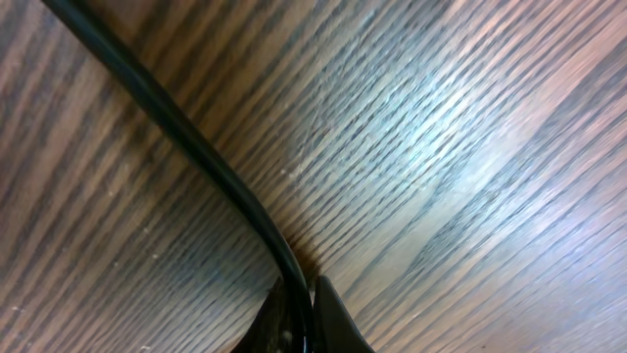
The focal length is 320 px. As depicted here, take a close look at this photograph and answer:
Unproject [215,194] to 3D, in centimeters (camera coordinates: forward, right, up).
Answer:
(7.7, -2.3, -0.5)

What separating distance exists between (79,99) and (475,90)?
8.4 centimetres

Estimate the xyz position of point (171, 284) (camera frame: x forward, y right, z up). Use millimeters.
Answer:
(91, -40, -32)

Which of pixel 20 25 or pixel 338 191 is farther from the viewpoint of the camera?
pixel 338 191

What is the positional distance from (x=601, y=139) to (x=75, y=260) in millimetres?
144

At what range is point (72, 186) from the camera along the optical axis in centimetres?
7.1

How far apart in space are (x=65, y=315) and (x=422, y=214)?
107 mm

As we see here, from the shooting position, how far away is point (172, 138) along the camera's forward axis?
0.067 m

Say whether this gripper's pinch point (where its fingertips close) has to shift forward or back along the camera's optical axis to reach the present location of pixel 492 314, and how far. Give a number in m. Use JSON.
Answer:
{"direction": "forward", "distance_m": 0.030}

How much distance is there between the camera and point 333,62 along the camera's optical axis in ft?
0.213

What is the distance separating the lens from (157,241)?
0.270 feet

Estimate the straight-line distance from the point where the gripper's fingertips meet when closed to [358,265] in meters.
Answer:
0.017

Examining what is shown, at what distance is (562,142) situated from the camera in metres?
0.085

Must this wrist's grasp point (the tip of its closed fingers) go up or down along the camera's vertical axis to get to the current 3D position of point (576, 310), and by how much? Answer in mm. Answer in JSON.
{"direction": "down", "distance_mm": 22}

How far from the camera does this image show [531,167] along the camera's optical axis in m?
0.088

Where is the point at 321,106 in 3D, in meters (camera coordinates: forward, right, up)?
(0.070, 0.002, 0.015)

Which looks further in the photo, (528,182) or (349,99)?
(528,182)

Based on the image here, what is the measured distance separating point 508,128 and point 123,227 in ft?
0.327

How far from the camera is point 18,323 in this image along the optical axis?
0.296 ft

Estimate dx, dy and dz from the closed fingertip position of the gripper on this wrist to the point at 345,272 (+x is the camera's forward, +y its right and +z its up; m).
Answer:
(0.004, 0.011, 0.005)

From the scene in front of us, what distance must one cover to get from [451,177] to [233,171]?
57 mm

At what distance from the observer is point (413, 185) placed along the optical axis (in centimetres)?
8.5

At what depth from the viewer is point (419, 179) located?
84 mm

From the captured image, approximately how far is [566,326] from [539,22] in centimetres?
13.9
